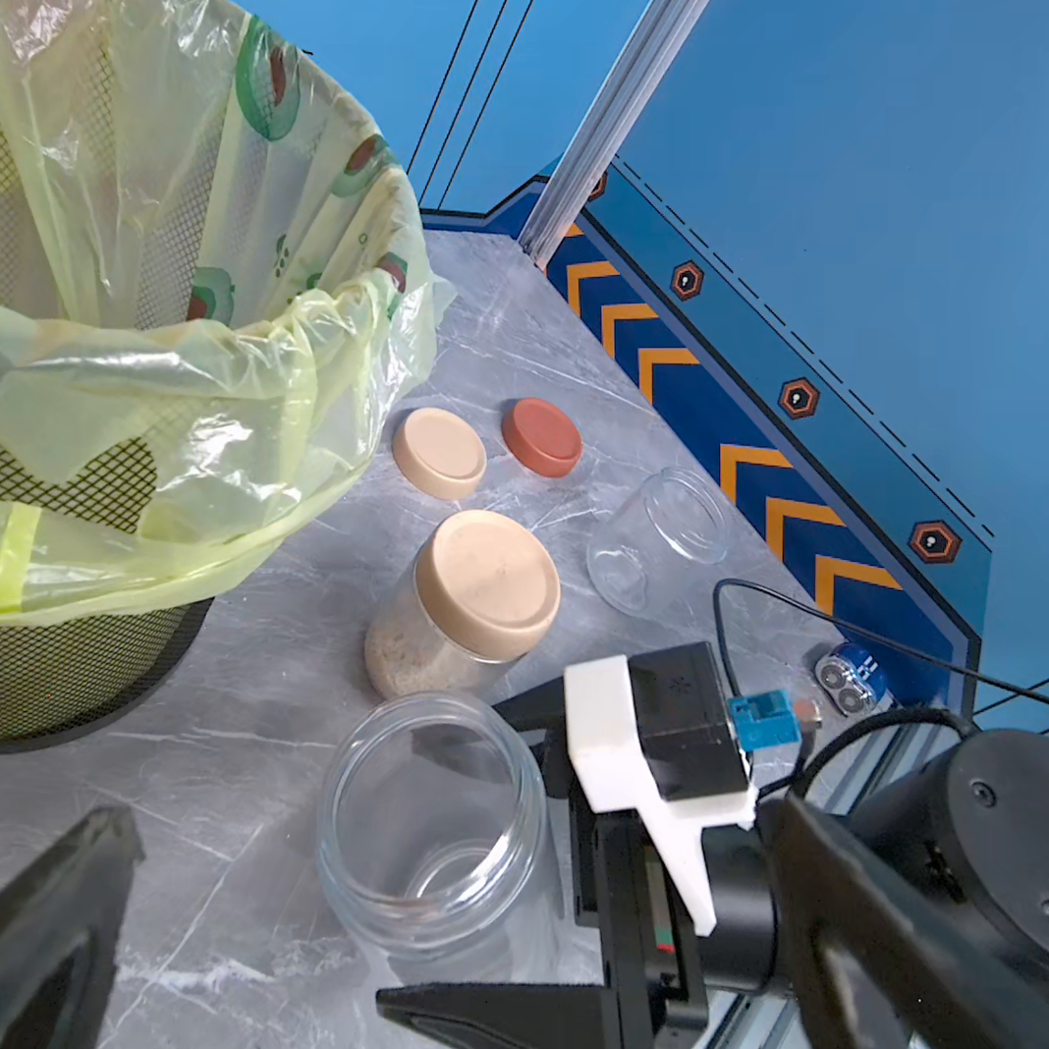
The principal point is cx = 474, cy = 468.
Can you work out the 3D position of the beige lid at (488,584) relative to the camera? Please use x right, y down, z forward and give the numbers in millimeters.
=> 16, 61, 359
